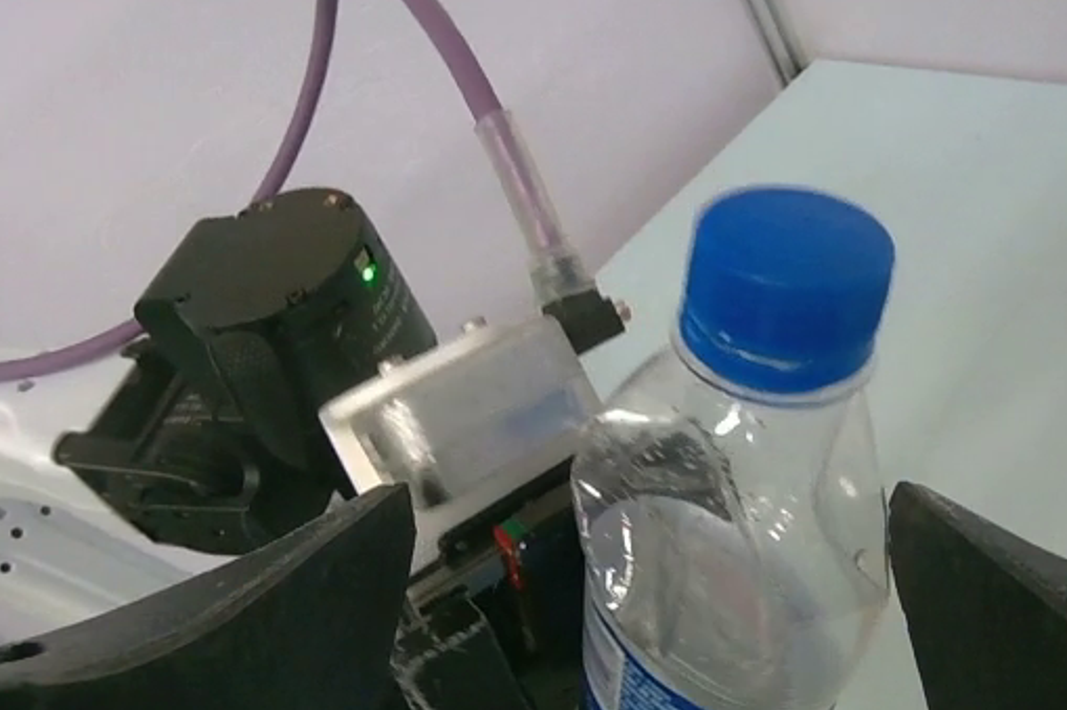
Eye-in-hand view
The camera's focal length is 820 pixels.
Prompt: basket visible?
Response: no

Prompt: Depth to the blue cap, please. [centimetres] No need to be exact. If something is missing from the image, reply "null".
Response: 11

